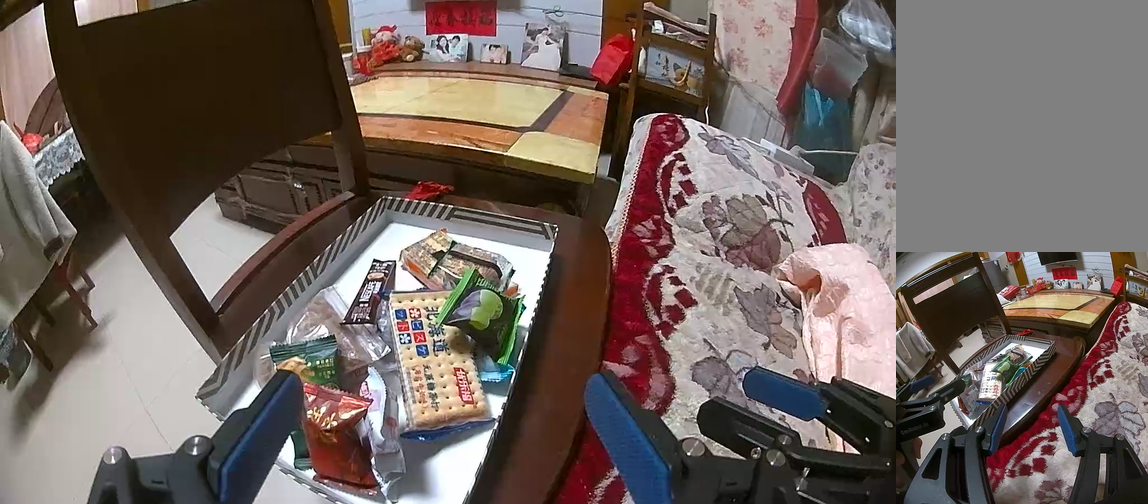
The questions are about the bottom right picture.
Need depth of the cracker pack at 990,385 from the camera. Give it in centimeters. approximately 28.3 centimeters
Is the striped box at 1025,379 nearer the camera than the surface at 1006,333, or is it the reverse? the striped box at 1025,379
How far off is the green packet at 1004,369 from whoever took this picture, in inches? approximately 10.6 inches
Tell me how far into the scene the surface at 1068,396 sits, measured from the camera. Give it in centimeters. approximately 25.4 centimeters
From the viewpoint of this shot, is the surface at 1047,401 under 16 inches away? yep
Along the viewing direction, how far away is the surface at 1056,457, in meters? approximately 0.172 meters
